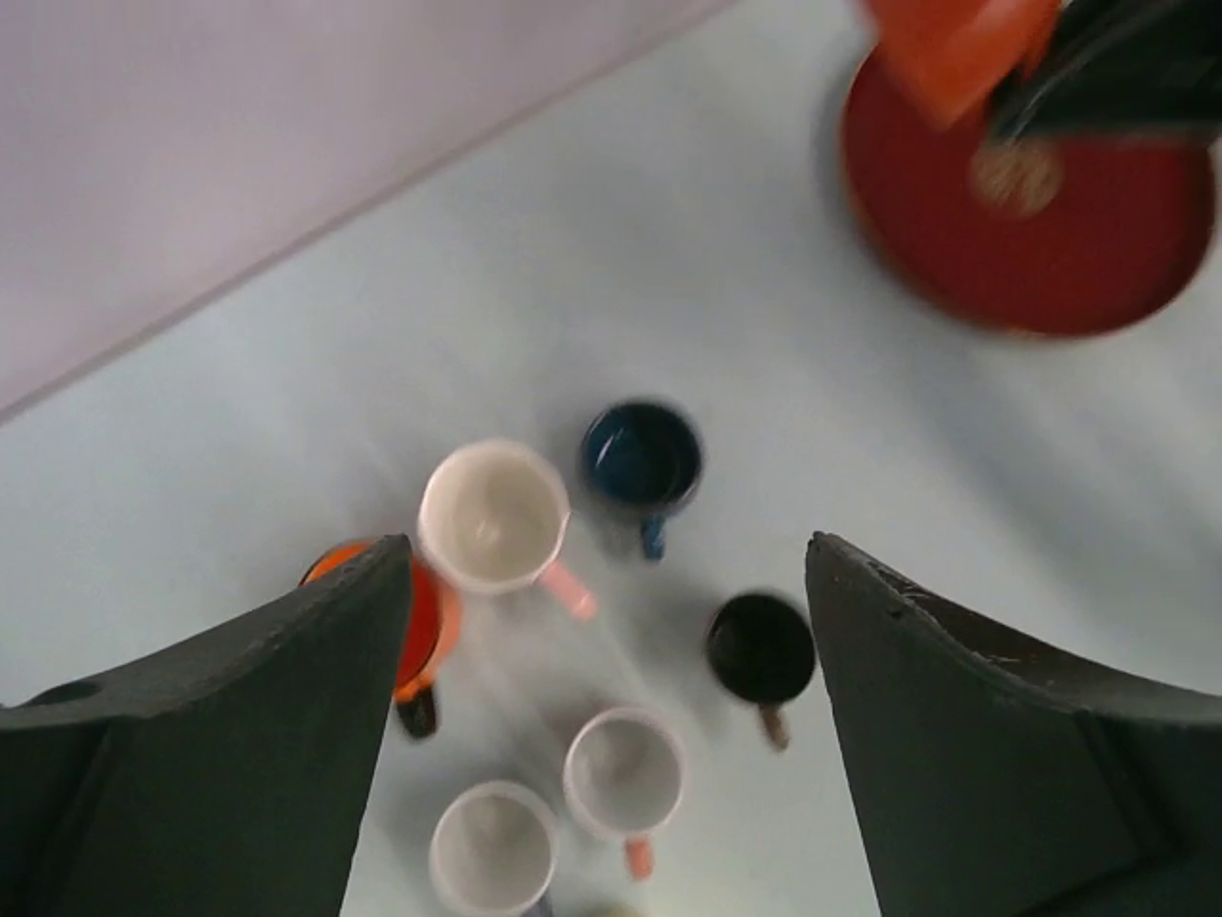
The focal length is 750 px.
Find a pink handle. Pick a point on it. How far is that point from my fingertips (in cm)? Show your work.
Where the fingertips would meet: at (608, 553), depth ≈ 14.9 cm
Pink handle: at (566, 587), depth ≈ 42.2 cm
Ahead = object depth − fingertip depth = 42.2 − 14.9 = 27.3 cm
Right of the fingertips ≈ -2.7 cm
Down from the fingertips ≈ 5.2 cm
Distance = √(ahead² + right² + down²) = √(27.3² + (-2.7)² + 5.2²) = 27.9 cm
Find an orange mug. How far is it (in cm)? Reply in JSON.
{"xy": [434, 621], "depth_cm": 43.9}
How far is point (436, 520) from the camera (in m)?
0.430
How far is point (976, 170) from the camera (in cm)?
58.9
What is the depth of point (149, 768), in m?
0.066
